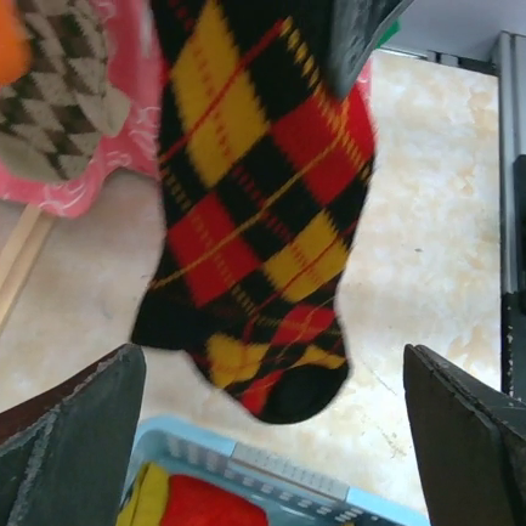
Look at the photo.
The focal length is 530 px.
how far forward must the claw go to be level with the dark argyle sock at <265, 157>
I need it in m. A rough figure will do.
Roughly 0.04 m.

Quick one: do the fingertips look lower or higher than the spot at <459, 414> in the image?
Higher.

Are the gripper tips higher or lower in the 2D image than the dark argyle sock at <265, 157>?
Lower.

